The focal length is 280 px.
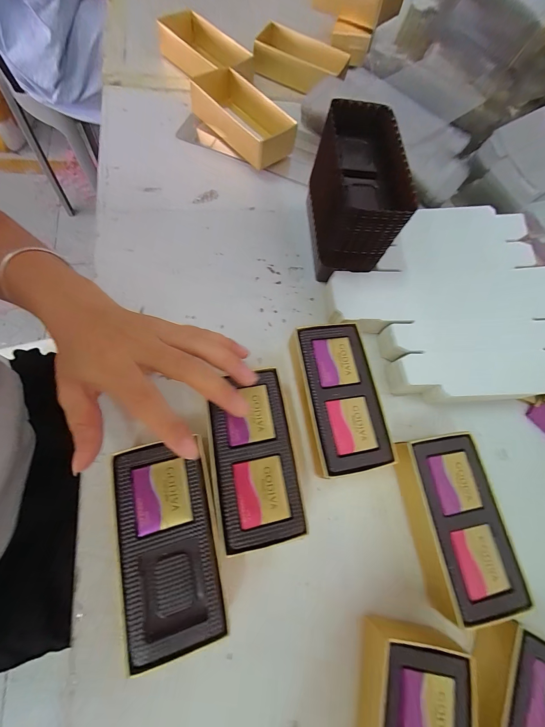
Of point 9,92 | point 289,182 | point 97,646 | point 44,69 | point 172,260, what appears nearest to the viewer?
point 97,646

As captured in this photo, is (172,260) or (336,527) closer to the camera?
(336,527)

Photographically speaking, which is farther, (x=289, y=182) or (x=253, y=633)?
(x=289, y=182)

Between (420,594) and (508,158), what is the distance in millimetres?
432

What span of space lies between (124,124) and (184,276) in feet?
0.718

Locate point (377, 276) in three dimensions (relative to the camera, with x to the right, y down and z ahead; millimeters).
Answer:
(100, -83, 267)

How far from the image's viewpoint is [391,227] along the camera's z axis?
0.698 feet

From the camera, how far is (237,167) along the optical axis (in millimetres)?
319

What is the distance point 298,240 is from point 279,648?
0.337m

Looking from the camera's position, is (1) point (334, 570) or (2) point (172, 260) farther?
(2) point (172, 260)

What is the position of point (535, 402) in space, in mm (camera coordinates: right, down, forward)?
(249, 37, 265)

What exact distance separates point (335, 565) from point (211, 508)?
0.340 feet

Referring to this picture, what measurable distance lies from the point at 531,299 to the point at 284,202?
0.864 ft

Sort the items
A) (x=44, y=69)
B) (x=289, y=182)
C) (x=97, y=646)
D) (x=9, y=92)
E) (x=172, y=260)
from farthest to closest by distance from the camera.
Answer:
(x=9, y=92) → (x=44, y=69) → (x=289, y=182) → (x=172, y=260) → (x=97, y=646)

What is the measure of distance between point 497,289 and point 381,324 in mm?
121

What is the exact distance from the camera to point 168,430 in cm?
15.1

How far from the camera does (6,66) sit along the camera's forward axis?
0.629 meters

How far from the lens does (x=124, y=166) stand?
0.978 ft

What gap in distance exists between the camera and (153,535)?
168 mm

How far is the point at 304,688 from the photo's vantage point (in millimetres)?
178

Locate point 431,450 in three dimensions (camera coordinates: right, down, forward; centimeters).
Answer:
(11.8, 6.5, 20.9)

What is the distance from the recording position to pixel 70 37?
63.9cm

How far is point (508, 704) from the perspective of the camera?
0.167m
